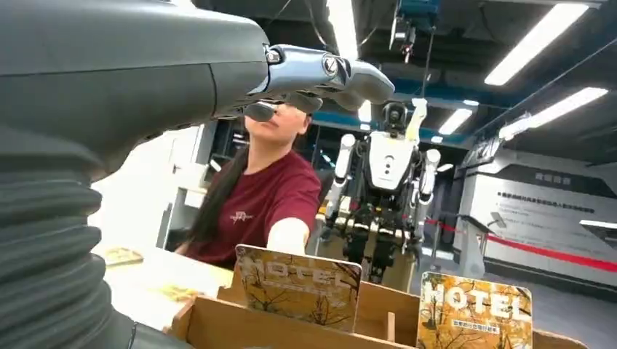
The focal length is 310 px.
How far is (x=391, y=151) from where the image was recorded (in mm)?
1993

